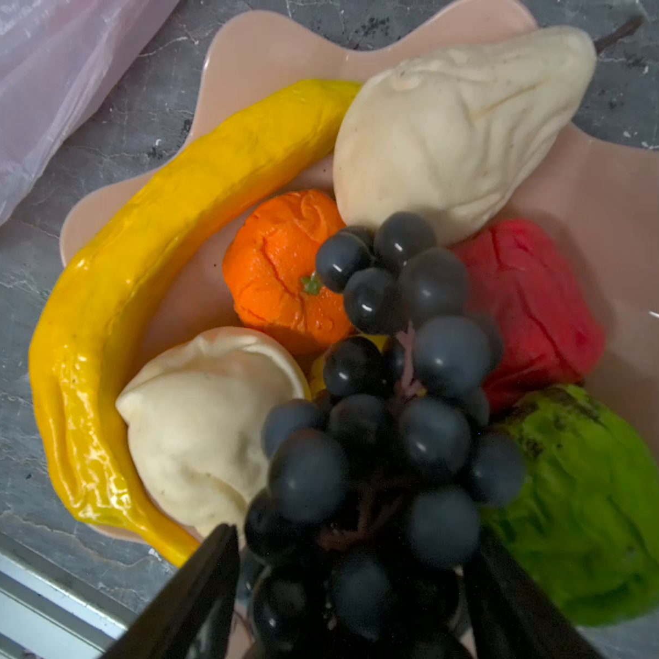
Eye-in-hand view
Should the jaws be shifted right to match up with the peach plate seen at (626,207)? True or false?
True
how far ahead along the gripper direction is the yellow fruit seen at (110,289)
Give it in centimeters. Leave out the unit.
5.7
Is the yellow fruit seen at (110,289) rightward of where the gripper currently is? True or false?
False
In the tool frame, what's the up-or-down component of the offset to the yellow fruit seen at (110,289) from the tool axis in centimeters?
up: 4.2
